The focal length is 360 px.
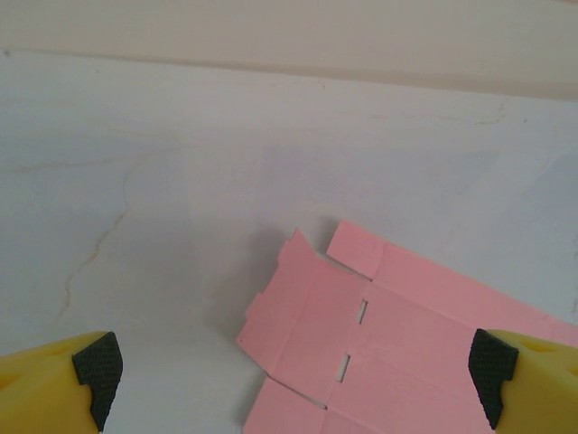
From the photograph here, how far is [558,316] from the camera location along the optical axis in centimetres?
29.5

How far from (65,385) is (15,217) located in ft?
0.88

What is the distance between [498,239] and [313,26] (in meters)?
0.30

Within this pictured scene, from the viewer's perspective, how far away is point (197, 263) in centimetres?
27.6

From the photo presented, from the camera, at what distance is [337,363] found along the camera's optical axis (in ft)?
0.81

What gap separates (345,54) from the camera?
1.437 ft

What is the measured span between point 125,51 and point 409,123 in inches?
13.49

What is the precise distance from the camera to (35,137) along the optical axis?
327 mm

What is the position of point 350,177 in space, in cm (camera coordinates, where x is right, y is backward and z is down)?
(6.1, -35.5, -3.9)

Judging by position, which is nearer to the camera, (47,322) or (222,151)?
(47,322)

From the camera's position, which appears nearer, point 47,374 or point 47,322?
point 47,374

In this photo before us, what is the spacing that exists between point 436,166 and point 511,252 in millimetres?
114

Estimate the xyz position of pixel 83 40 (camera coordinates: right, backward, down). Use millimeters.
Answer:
(-231, -393, -197)

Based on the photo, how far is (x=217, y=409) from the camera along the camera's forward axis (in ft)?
0.72

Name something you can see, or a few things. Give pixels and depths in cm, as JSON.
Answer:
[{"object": "box", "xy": [397, 334], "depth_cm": 26.5}]

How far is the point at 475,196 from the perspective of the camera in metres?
0.36

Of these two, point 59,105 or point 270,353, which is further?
point 59,105

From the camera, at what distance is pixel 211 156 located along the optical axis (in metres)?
0.34
